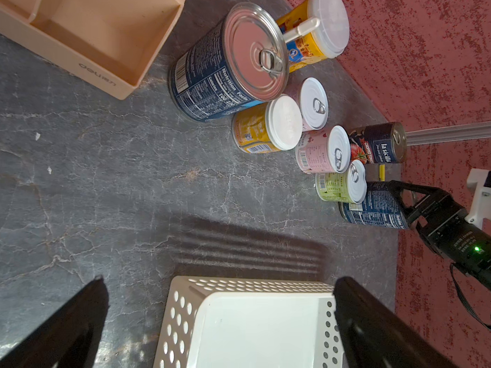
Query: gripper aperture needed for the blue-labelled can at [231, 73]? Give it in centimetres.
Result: Around 8.0 cm across.
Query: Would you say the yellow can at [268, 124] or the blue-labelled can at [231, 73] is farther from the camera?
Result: That's the yellow can.
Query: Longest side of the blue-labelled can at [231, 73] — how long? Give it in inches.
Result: It measures roughly 5.1 in.
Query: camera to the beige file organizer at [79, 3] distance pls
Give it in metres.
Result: Depth: 0.221 m.
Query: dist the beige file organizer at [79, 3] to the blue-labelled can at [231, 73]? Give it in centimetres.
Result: About 15.8 cm apart.
